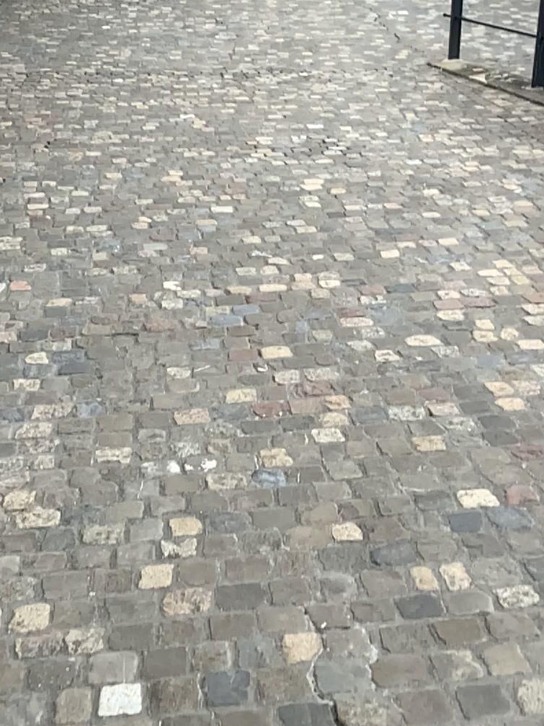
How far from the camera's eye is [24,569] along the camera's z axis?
256cm

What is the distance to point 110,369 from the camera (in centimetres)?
356

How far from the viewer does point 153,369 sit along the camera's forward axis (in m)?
3.56

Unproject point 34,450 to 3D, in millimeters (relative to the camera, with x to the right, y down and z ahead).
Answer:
(-635, 232, 3086)

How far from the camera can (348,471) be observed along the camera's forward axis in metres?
2.95

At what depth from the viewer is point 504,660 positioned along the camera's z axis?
2216 mm

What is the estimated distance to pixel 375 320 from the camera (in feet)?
12.7

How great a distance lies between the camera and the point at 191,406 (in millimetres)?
3316

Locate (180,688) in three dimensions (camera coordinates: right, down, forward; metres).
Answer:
(-0.17, 0.60, 2.17)

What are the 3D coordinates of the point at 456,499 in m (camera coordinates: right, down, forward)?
(0.45, 0.33, 2.80)

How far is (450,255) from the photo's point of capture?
440 centimetres

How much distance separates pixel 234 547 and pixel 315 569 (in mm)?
204

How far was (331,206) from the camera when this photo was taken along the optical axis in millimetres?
4910
